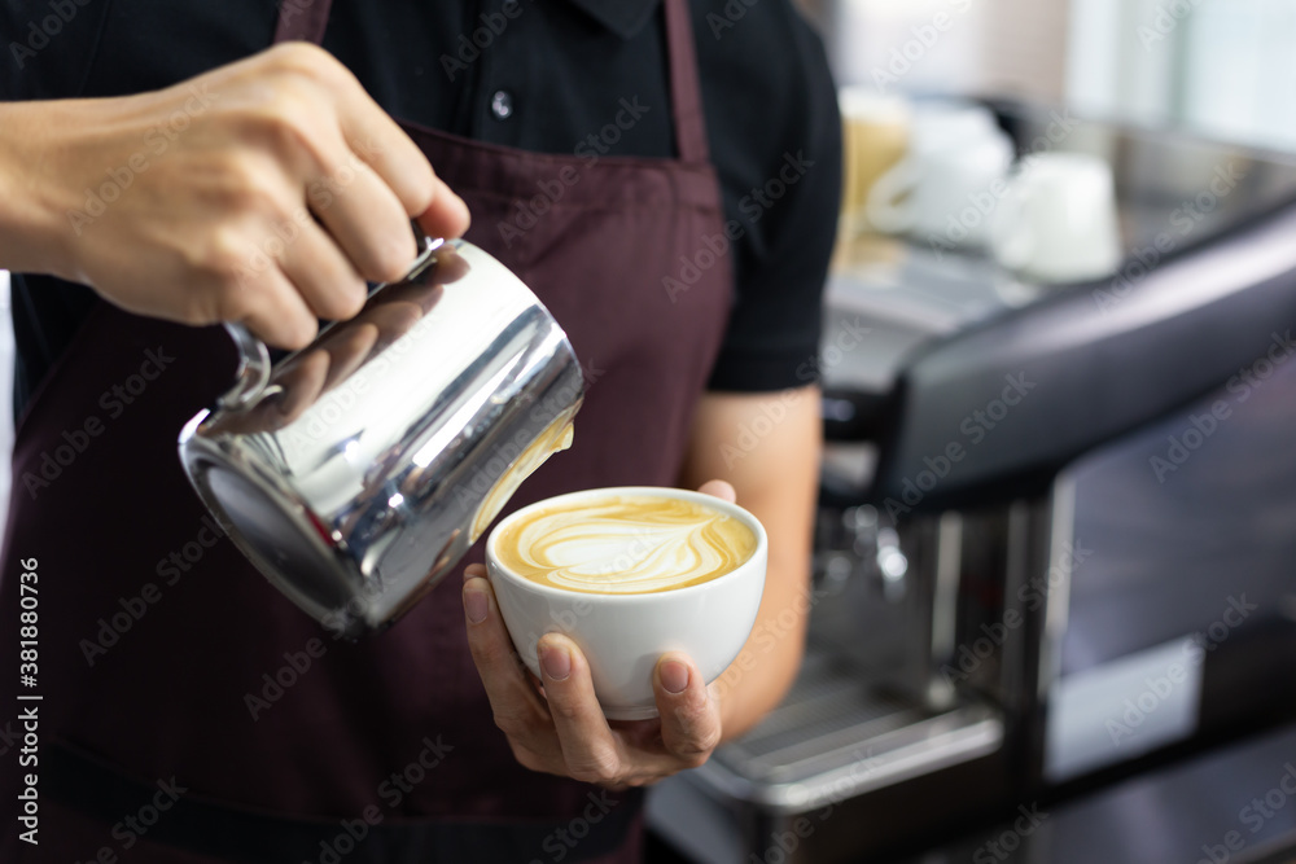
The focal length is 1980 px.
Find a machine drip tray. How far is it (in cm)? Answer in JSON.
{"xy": [844, 742], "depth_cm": 120.9}
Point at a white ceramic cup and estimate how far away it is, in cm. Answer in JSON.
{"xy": [634, 617], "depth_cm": 64.6}
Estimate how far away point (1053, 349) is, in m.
1.010
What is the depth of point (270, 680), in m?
0.803
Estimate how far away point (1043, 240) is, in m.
1.317
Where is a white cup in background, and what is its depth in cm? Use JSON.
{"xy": [942, 174], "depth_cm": 142.9}
